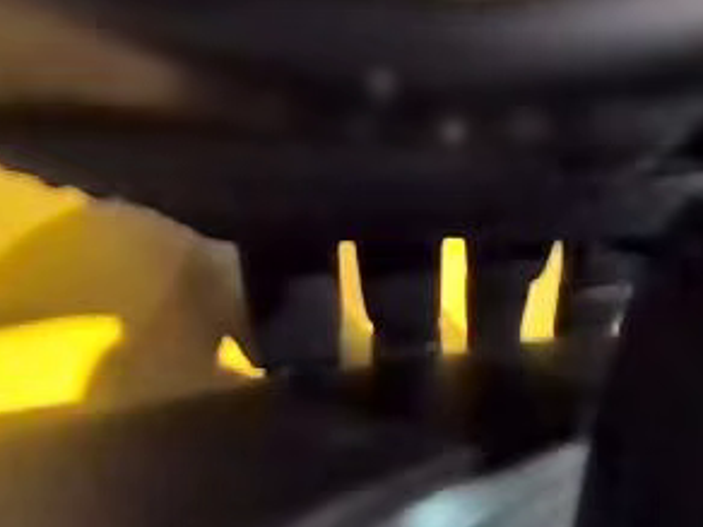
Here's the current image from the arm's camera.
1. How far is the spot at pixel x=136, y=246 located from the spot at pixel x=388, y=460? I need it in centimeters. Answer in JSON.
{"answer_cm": 5.8}
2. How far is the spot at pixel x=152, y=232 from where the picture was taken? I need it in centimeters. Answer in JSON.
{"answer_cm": 12.5}
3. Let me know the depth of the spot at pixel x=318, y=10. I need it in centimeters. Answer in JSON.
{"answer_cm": 4.9}
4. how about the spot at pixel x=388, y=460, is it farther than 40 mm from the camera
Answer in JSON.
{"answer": true}
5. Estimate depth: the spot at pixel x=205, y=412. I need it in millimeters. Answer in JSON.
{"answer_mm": 97}
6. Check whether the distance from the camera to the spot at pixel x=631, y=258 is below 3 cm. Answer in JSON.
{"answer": false}
